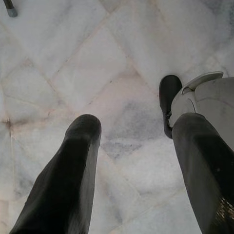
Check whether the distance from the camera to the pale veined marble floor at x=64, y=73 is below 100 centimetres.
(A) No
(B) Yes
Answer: B
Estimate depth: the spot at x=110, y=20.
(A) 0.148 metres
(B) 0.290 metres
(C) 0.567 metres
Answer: C
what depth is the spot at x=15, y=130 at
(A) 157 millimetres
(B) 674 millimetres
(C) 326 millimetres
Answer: B
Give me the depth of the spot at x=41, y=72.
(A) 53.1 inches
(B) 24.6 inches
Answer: B
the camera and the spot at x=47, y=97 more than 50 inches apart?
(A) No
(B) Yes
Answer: A
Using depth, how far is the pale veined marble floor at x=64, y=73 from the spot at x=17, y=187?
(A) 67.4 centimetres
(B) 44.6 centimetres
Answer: B
